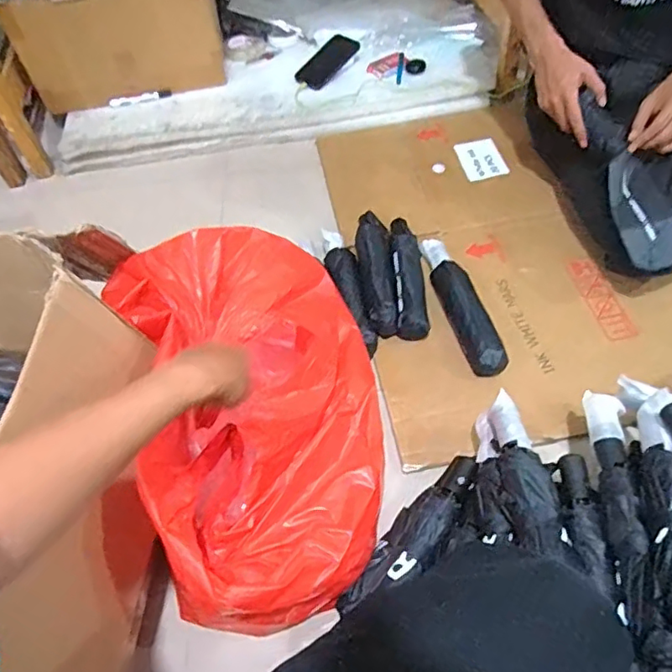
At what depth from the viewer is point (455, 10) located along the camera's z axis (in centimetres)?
151.3

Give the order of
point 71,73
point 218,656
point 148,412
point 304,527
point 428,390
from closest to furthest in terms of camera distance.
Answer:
point 148,412 < point 304,527 < point 218,656 < point 428,390 < point 71,73

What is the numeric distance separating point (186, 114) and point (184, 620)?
3.494ft

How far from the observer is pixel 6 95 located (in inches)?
49.25

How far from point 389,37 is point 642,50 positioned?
647mm

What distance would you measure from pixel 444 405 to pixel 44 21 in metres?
1.18

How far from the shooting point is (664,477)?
24.98 inches

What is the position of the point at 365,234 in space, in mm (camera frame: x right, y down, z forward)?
(55, -189, 1090)

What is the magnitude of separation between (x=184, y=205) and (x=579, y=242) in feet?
2.71

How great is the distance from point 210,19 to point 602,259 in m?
0.98

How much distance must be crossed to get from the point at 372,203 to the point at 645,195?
48.2cm

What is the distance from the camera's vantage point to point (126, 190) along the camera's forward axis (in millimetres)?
1323

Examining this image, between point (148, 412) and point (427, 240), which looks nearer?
point (148, 412)

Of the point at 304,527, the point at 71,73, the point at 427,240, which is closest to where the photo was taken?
the point at 304,527

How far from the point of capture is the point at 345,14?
146.6 centimetres

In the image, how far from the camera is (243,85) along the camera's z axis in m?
1.39

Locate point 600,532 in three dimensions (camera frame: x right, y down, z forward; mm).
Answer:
(305, 227, 663)

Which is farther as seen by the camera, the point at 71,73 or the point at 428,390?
the point at 71,73

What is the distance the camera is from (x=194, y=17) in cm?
129.7

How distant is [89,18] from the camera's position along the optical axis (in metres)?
1.28

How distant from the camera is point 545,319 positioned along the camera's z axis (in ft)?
3.23

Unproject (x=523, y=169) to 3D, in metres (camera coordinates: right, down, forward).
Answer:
(0.388, -0.345, 1.213)
